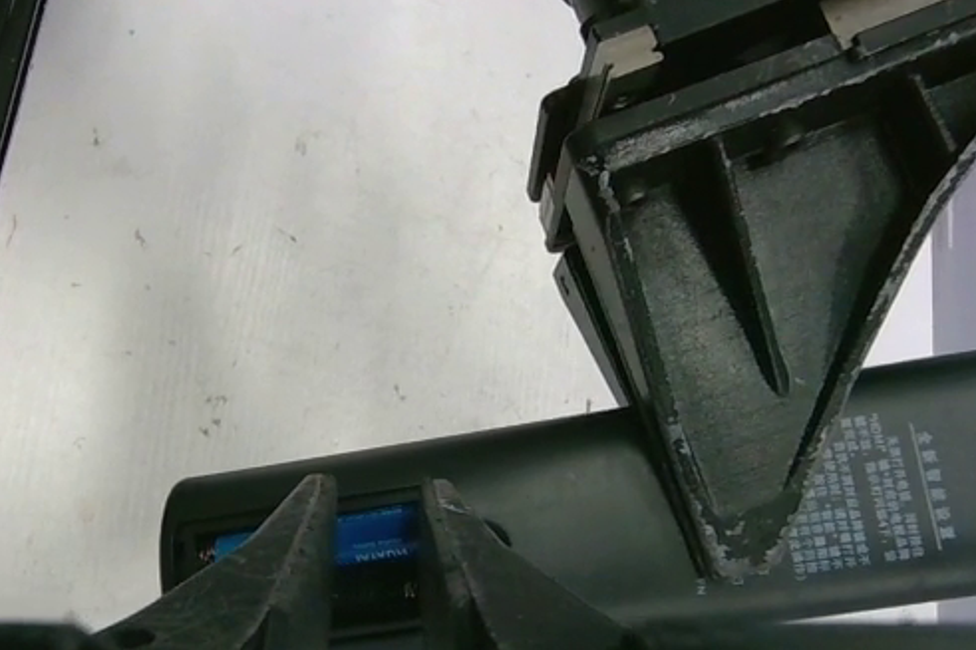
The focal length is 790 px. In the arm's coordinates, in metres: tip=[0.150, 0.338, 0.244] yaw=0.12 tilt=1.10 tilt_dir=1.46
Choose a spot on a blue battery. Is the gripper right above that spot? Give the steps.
Blue battery: at (378, 529)
Spot straight below the gripper: (368, 499)
Error right in the image ~ 0.002 m
Error up in the image ~ -0.005 m
Image right, in the arm's axes = (cos(yaw), sin(yaw)) = (cos(0.12), sin(0.12)) = (0.993, 0.120)
Image up, in the arm's axes = (-sin(yaw), cos(yaw)) = (-0.120, 0.993)
Move = error right * image right + error up * image up = 0.002 * (0.993, 0.120) + (-0.005) * (-0.120, 0.993) = (0.003, -0.005) m
New position = tip + move = (0.150, 0.338) + (0.003, -0.005) = (0.153, 0.333) m
Distance to move = sqrt(0.003**2 + (-0.005)**2) = 0.006 m
Lined up (within 0.02 m)? 0.006 < 0.02, so yes
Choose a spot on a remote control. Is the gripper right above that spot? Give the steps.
Remote control: at (553, 503)
Spot straight below the gripper: (368, 499)
Error right in the image ~ 0.032 m
Error up in the image ~ 0.000 m
Image right, in the arm's axes = (cos(yaw), sin(yaw)) = (cos(0.12), sin(0.12)) = (0.993, 0.120)
Image up, in the arm's axes = (-sin(yaw), cos(yaw)) = (-0.120, 0.993)
Move = error right * image right + error up * image up = 0.032 * (0.993, 0.120) + 0.000 * (-0.120, 0.993) = (0.032, 0.004) m
New position = tip + move = (0.150, 0.338) + (0.032, 0.004) = (0.182, 0.342) m
Distance to move = sqrt(0.032**2 + 0.004**2) = 0.032 m
Lined up (within 0.02 m)? 0.032 >= 0.02, so no
